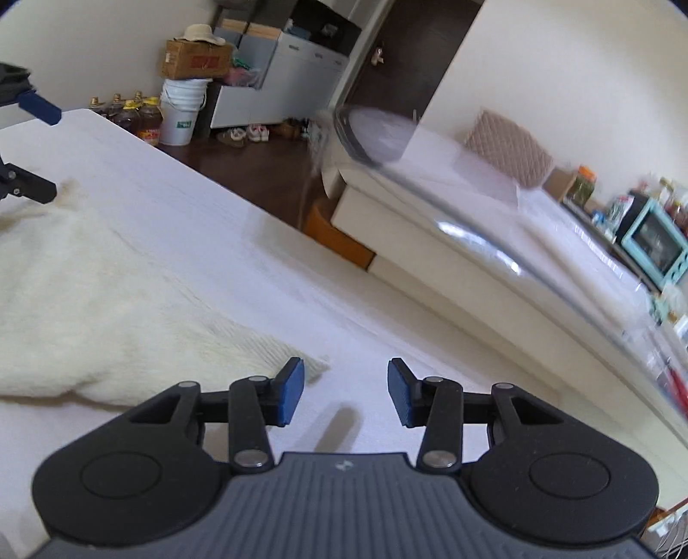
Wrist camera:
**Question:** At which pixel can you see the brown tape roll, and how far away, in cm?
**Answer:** This image doesn't seem to have a brown tape roll in it.

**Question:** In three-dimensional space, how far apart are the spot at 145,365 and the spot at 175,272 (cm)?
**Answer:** They're about 8.8 cm apart.

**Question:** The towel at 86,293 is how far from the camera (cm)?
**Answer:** 15.0 cm from the camera.

